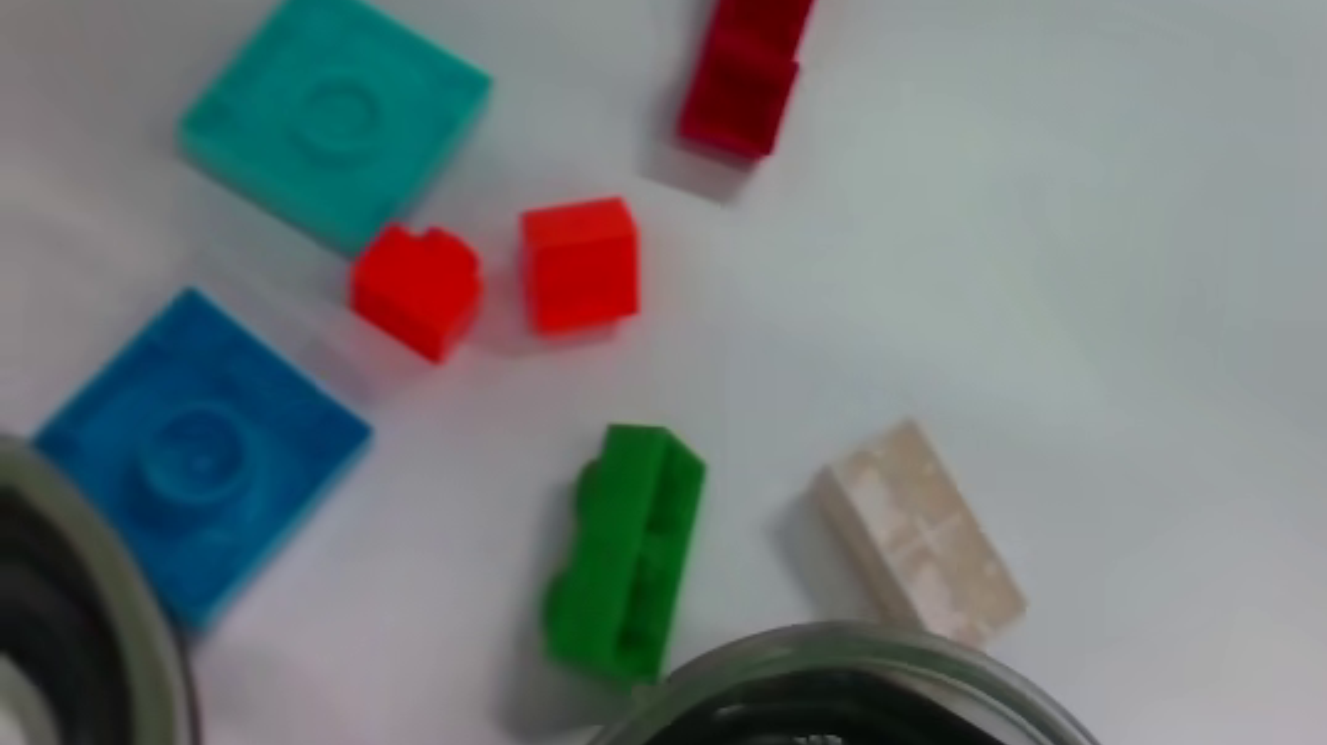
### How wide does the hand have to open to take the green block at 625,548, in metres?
Best guess: 0.016 m.

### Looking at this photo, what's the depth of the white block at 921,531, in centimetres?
Roughly 21.6 cm.

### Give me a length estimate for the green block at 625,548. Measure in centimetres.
3.4 cm or so.

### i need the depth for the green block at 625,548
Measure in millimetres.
That's 205 mm.

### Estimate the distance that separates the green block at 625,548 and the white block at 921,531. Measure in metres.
Roughly 0.043 m in a straight line.

